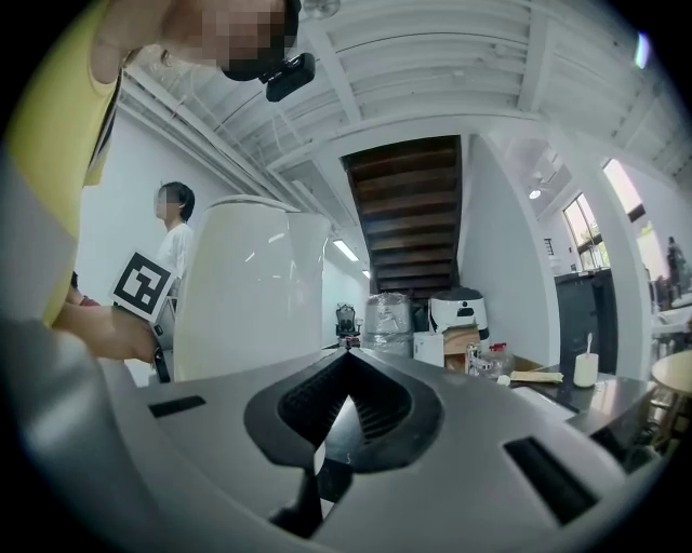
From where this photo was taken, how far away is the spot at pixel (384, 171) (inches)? 66.5
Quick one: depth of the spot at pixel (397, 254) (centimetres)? 245.6
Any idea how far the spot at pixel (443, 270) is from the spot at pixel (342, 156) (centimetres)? 218.0
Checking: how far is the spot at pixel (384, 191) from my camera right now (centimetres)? 183.2
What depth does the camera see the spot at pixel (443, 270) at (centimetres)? 238.2
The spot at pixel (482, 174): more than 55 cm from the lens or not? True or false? true
